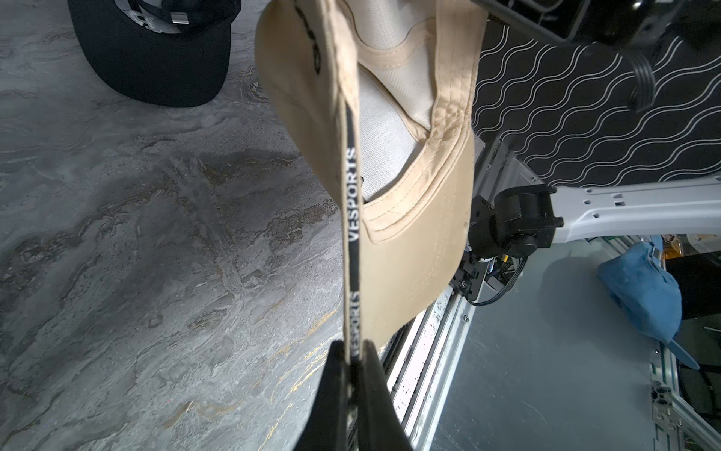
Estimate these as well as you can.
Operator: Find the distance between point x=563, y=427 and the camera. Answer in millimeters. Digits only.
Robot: 408
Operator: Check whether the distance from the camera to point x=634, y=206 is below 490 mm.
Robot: Yep
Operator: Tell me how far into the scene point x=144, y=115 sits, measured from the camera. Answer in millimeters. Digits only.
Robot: 344
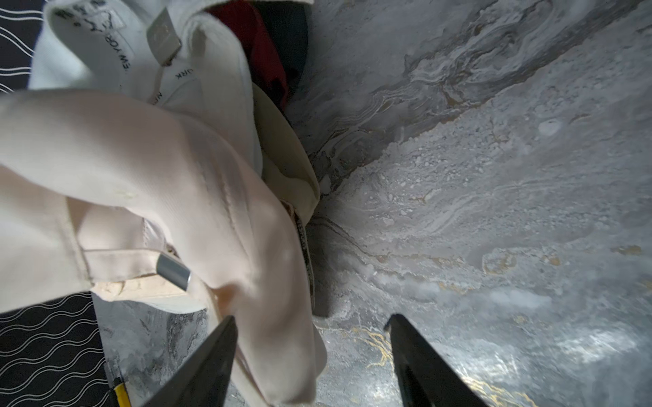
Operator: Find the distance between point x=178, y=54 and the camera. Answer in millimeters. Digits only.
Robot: 140
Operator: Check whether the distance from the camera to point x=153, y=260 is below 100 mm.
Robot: Nope
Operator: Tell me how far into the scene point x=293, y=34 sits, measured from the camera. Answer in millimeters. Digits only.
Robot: 239
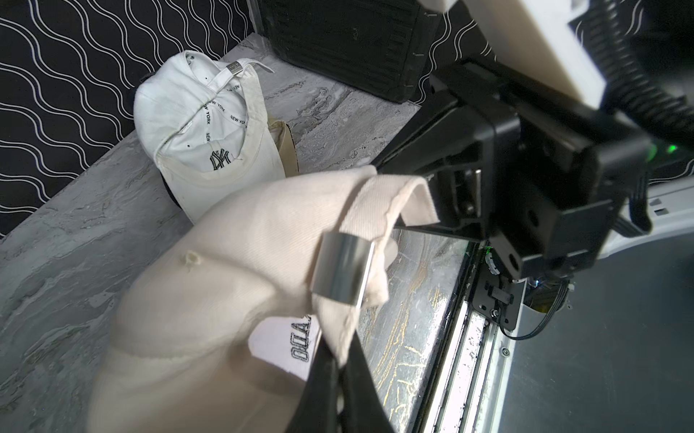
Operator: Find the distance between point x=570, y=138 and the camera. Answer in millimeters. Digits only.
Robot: 94
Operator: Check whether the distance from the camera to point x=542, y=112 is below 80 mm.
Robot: Nope
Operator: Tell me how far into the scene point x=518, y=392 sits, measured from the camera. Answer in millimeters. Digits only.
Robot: 347
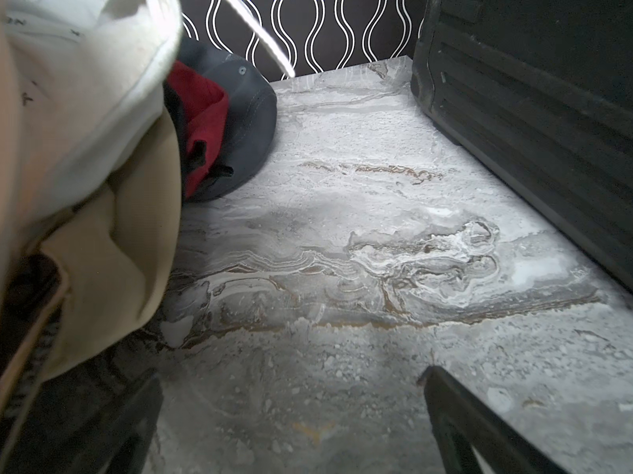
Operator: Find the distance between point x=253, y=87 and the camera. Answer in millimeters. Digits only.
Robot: 266
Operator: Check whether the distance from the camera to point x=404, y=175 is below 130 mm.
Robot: Nope
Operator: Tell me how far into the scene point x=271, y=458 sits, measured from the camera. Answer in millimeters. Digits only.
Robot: 123
